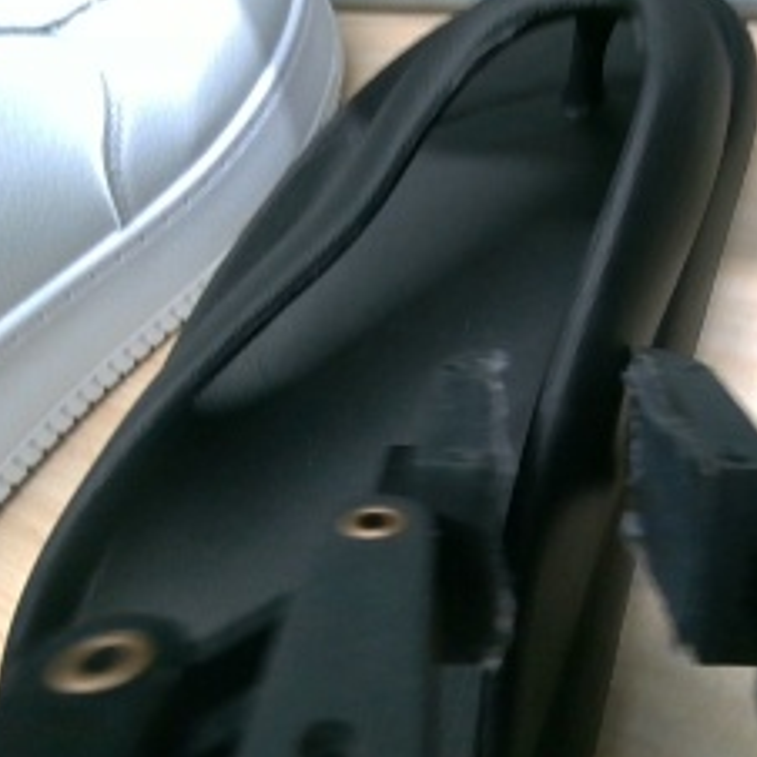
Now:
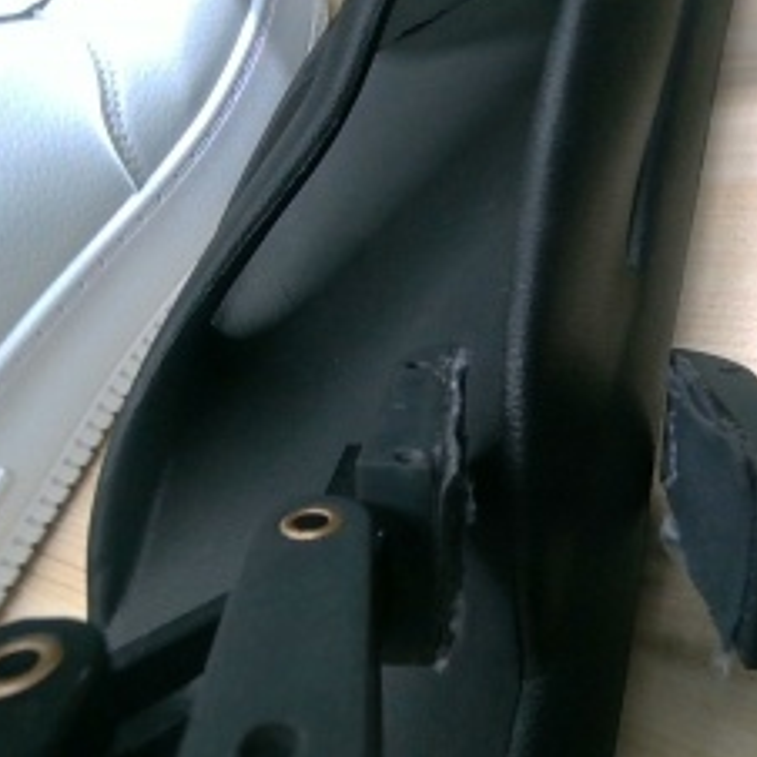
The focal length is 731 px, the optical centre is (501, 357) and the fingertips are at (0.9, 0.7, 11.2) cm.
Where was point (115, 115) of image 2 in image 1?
[115, 150]
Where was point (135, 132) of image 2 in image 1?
[132, 169]
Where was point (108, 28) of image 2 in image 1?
[124, 59]
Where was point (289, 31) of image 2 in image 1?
[304, 95]
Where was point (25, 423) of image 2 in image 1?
out of view
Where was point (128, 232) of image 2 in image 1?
[102, 270]
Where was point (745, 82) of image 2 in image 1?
[744, 255]
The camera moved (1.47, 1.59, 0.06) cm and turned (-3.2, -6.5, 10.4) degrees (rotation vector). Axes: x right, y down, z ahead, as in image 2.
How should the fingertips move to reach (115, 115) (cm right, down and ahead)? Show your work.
In image 1: (115, 150)
Lens distortion: small
Corrected for the turn = (115, 150) rotated by (3.2, 6.5, -10.4) degrees = (178, 181)
Parallax in y = 181 − 115 = 66 px
Pixels from centre = 181 − 357 = -176 px
Depth = (focal length × move down − pixels from centre × move ahead) / parallax = (731 × 1.59 − (-176) × 0.06) / 66 = (1162.29 − (-10.56)) / 66 = 1172.85 / 66 = 17.8 cm
Right of the camera = (x − centre x) × depth / focal length = (115 − 501) × 17.8 / 731 = -9.4 cm
Down from the camera = (y − centre y) × depth / focal length = (115 − 357) × 17.8 / 731 = -5.9 cm
Offset = (right, down, depth) − fingertips = (-9.4, -5.9, 17.8) − (0.9, 0.7, 11.2) = (-10.3, -6.6, 6.6) cm
Between the fingers? no
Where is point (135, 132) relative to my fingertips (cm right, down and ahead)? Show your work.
In image 1: (132, 169)
Lens distortion: small
Corrected for the turn = (132, 169) rotated by (3.2, 6.5, -10.4) degrees = (197, 196)
Parallax in y = 196 − 132 = 64 px
Pixels from centre = 196 − 357 = -161 px
Depth = (focal length × move down − pixels from centre × move ahead) / parallax = (731 × 1.59 − (-161) × 0.06) / 64 = (1162.29 − (-9.66)) / 64 = 1171.95 / 64 = 18.3 cm
Right of the camera = (x − centre x) × depth / focal length = (135 − 501) × 18.3 / 731 = -9.2 cm
Down from the camera = (y − centre y) × depth / focal length = (132 − 357) × 18.3 / 731 = -5.6 cm
Offset = (right, down, depth) − fingertips = (-9.2, -5.6, 18.3) − (0.9, 0.7, 11.2) = (-10.1, -6.3, 7.1) cm
Between the fingers? no
